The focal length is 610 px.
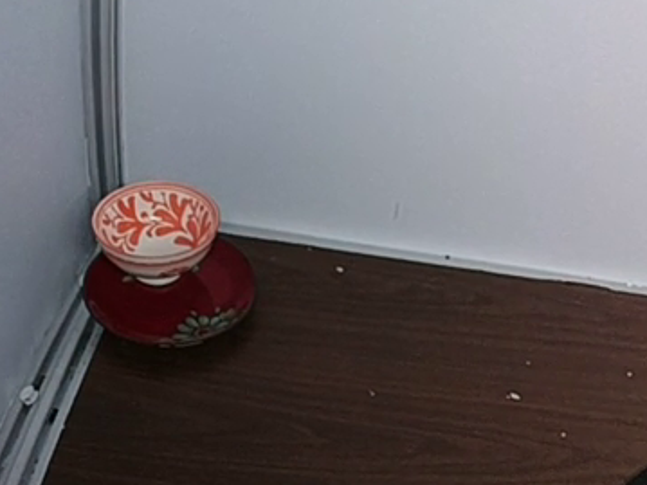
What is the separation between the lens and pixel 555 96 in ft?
1.810

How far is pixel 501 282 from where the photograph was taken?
62.6cm

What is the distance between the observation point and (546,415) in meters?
0.481

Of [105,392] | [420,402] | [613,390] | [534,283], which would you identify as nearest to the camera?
[105,392]

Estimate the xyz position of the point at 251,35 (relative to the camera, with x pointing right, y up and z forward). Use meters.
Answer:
(-0.069, 0.193, 0.544)

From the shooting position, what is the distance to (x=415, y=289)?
598 mm

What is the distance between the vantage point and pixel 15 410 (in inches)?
18.18

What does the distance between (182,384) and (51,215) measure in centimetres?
20.5

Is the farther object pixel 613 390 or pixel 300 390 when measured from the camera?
pixel 613 390

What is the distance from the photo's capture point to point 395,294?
587 millimetres

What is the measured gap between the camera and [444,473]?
42.6cm

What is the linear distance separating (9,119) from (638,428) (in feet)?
1.934

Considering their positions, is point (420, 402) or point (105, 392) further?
point (420, 402)

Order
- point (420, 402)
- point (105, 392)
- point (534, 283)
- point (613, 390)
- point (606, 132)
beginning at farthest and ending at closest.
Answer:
point (534, 283) → point (606, 132) → point (613, 390) → point (420, 402) → point (105, 392)

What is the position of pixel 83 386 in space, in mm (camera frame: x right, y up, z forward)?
(-191, -112, 446)

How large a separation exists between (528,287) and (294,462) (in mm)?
336

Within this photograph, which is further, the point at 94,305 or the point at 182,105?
the point at 182,105

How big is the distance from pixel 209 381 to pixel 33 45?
306 millimetres

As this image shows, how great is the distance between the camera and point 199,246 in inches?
20.66

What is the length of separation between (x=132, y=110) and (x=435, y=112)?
12.04 inches

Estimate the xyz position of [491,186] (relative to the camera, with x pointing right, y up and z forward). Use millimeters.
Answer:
(174, 59, 614)

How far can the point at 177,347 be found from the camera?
1.624ft

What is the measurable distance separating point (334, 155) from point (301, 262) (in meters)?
0.112
